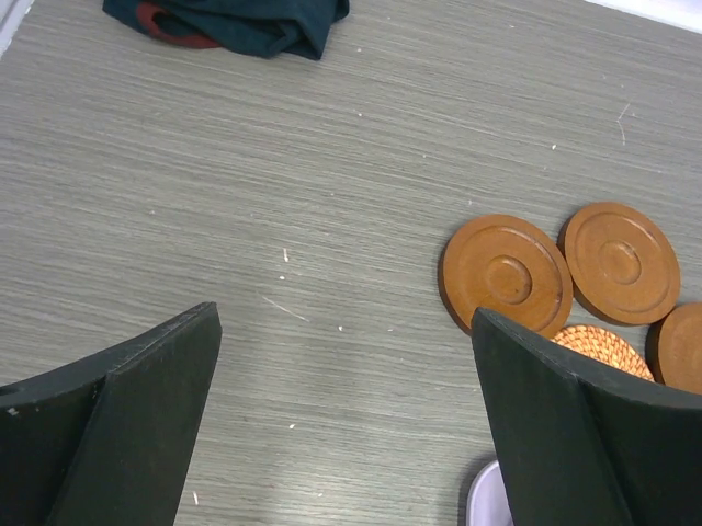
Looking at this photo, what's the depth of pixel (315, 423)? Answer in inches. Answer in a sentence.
The depth of pixel (315, 423) is 11.1 in.
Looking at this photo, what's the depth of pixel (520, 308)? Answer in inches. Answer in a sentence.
The depth of pixel (520, 308) is 12.9 in.
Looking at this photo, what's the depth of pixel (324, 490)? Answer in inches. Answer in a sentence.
The depth of pixel (324, 490) is 10.6 in.
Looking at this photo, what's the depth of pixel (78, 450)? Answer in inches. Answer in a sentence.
The depth of pixel (78, 450) is 2.8 in.
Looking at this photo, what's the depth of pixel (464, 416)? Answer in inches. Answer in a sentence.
The depth of pixel (464, 416) is 11.9 in.
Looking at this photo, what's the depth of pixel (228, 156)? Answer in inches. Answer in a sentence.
The depth of pixel (228, 156) is 13.2 in.
